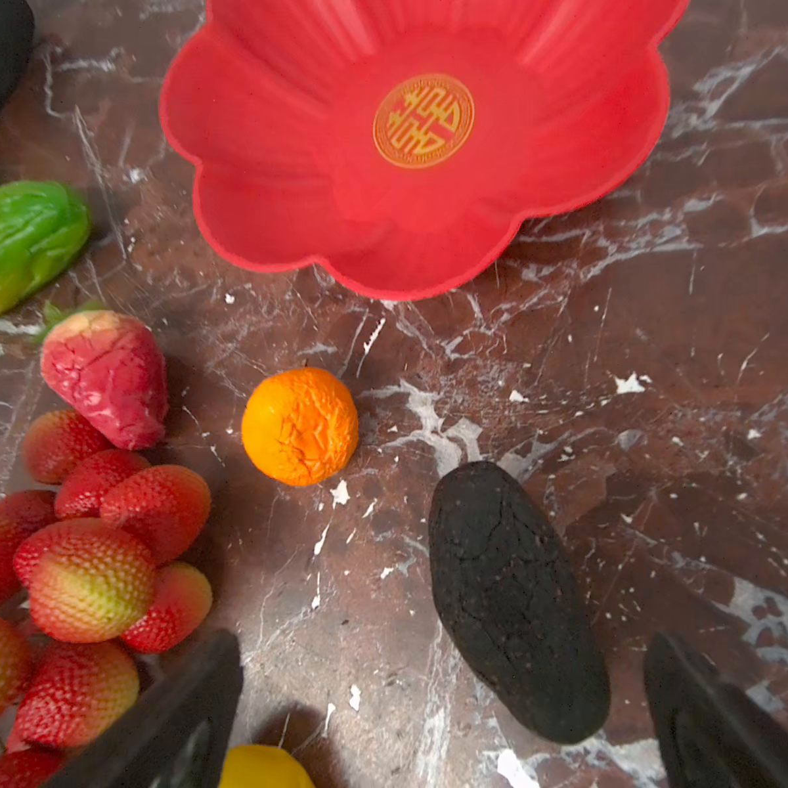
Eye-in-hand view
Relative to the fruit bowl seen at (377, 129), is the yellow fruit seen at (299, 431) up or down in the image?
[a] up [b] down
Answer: [b] down
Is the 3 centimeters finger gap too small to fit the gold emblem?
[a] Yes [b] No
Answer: [a] Yes
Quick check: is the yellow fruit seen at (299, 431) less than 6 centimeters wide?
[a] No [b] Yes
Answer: [b] Yes
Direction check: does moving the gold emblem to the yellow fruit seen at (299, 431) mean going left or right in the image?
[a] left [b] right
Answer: [a] left
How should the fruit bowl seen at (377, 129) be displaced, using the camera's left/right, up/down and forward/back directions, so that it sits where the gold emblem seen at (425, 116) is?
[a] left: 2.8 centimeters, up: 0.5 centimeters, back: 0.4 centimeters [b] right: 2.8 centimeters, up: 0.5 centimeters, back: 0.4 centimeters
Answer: [b] right: 2.8 centimeters, up: 0.5 centimeters, back: 0.4 centimeters
